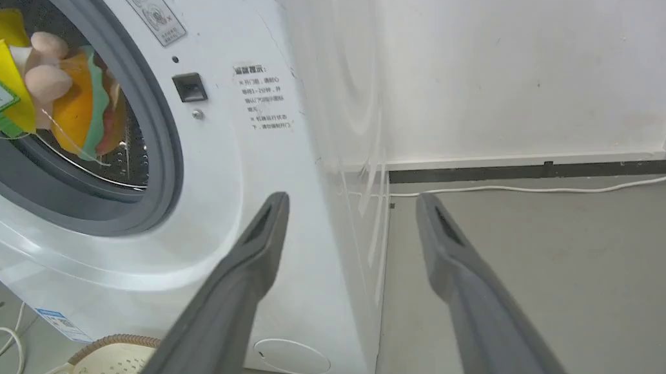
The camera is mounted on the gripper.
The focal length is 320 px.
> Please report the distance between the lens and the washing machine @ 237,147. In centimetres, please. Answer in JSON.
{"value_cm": 25.2}
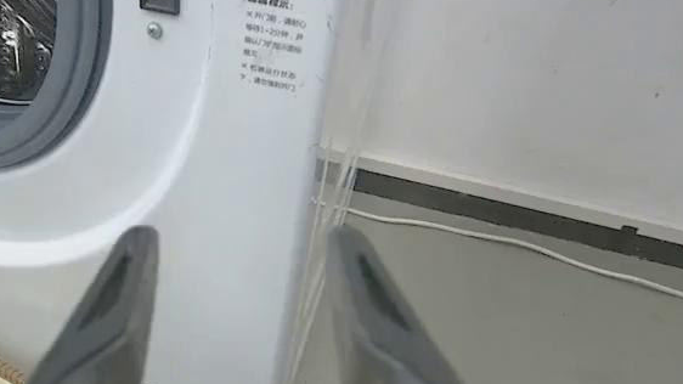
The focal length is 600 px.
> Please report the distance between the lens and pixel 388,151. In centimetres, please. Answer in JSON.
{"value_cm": 93.1}
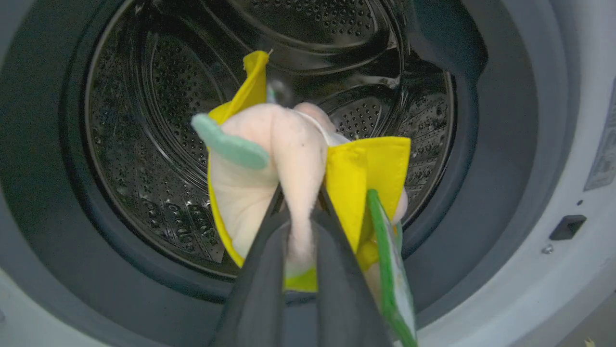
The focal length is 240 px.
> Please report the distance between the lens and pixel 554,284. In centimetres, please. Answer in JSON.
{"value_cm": 18.3}
